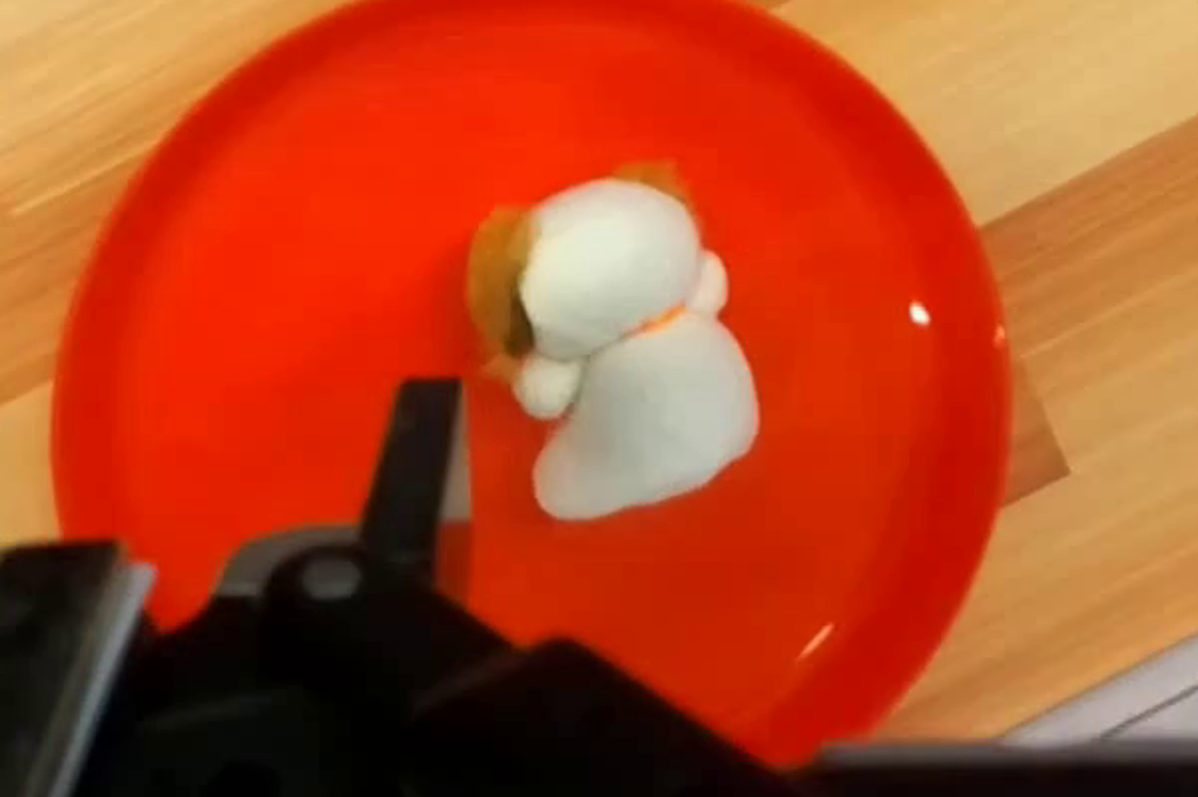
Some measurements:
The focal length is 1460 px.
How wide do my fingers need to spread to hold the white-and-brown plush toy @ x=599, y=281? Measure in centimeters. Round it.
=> about 4cm
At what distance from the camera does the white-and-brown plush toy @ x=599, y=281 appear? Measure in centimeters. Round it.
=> about 25cm
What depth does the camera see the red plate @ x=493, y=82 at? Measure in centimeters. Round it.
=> about 28cm
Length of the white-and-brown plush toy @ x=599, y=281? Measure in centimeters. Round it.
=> about 6cm
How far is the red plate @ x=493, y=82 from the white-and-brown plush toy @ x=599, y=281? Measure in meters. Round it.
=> about 0.05m
